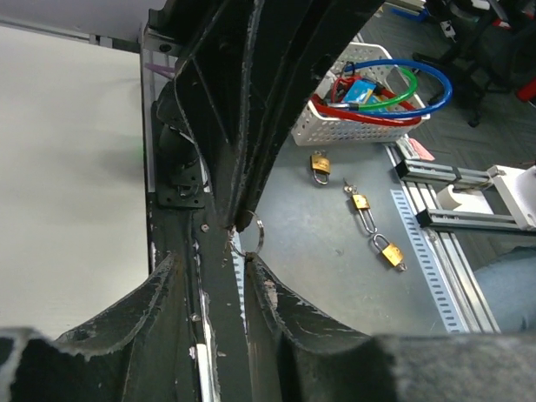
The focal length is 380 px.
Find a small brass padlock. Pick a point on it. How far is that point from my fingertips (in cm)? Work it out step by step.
Where the fingertips would meet: at (212, 257), depth ≈ 14.9 cm
Small brass padlock: at (320, 161), depth ≈ 67.1 cm
Ahead = object depth − fingertip depth = 67.1 − 14.9 = 52.2 cm
Right of the fingertips ≈ 18.6 cm
Down from the fingertips ≈ -10.5 cm
Total distance = √(ahead² + right² + down²) = √(52.2² + 18.6² + (-10.5)²) = 56.4 cm
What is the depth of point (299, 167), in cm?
66.1
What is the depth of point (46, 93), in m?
0.557
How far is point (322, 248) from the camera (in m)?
0.587
